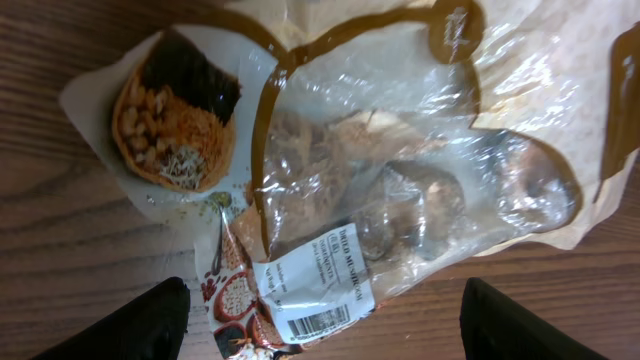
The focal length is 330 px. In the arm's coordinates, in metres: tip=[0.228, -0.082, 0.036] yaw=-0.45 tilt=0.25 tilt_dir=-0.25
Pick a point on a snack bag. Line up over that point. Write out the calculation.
Snack bag: at (361, 140)
Spot straight below the gripper: (304, 253)
Error right in the image: about 0.023 m
Error up in the image: about 0.037 m
Image right, in the arm's axes = (cos(yaw), sin(yaw)) = (cos(-0.45), sin(-0.45)) = (0.900, -0.435)
Image up, in the arm's axes = (-sin(yaw), cos(yaw)) = (0.435, 0.900)
Move = error right * image right + error up * image up = 0.023 * (0.900, -0.435) + 0.037 * (0.435, 0.900) = (0.037, 0.023) m
Goal = tip + move = (0.228, -0.082) + (0.037, 0.023) = (0.265, -0.059) m
Distance to move = sqrt(0.037^2 + 0.023^2) = 0.044 m
Lined up to begin with (within 0.02 m)? 0.044 >= 0.02, so no
